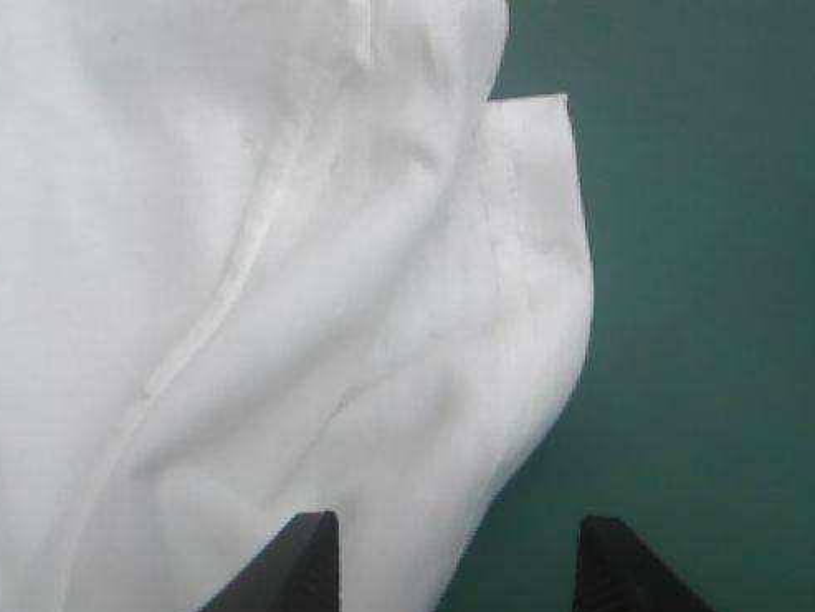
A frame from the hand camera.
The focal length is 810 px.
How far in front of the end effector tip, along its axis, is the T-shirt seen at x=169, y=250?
7.1cm.

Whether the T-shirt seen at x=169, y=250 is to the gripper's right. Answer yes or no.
No.

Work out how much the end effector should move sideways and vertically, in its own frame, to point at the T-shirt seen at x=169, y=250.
Left by 6.2cm and up by 3.2cm.

